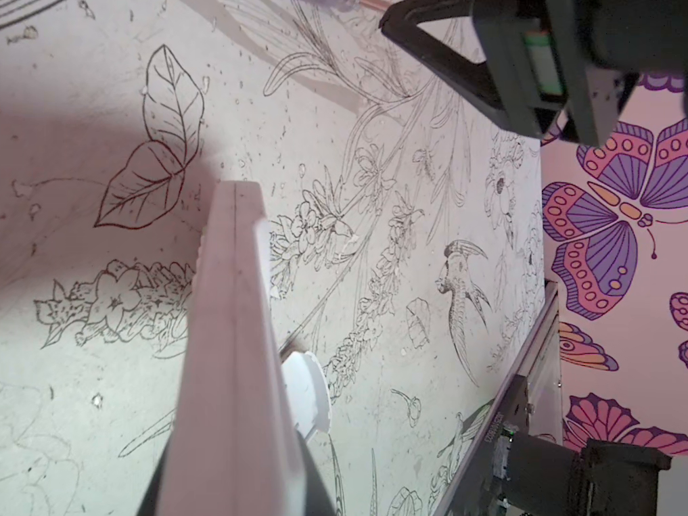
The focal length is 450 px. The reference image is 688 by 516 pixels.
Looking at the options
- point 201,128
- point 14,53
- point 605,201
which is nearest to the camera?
point 14,53

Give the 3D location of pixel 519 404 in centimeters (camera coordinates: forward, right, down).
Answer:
(57.0, 17.6, 14.2)

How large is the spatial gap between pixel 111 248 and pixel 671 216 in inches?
27.20

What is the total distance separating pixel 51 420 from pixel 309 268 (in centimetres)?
13.6

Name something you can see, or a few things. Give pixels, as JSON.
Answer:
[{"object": "remote", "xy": [234, 396]}]

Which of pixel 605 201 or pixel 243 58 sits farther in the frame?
pixel 605 201

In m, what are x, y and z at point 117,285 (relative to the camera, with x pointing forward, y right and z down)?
(0.144, -0.077, 0.009)

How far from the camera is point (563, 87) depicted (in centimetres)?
16.2

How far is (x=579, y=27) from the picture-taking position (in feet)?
0.461

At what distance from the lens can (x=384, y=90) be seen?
0.290 metres

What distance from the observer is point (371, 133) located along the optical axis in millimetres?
280

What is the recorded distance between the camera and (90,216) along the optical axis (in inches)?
5.22

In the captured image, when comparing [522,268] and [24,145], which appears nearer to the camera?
[24,145]

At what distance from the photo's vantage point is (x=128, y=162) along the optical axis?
0.142m

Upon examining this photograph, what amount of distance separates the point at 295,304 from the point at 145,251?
0.094 meters

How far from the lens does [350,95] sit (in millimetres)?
257

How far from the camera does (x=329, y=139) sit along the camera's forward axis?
243 millimetres

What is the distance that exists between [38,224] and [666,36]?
0.177 m
